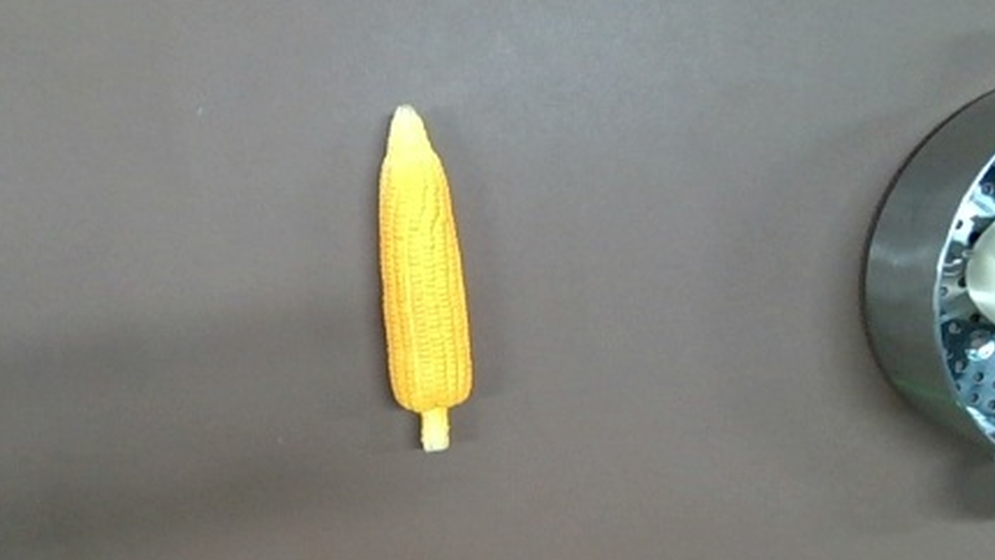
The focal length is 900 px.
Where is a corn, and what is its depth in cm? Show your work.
Pixel: (424, 274)
Opposite edges: (405, 105), (438, 450)
Span in pixels = √((438 - 405)² + (450 - 105)²) = 347 px
Real span ≈ 21.0 cm
Distance = focal length × real span / span in pixels = 900 × 21.0 / 347 = 54.5 cm
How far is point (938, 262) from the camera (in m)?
0.49
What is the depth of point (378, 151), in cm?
55.0
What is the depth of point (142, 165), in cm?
55.3
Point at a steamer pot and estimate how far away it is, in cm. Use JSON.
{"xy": [910, 274], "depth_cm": 51.7}
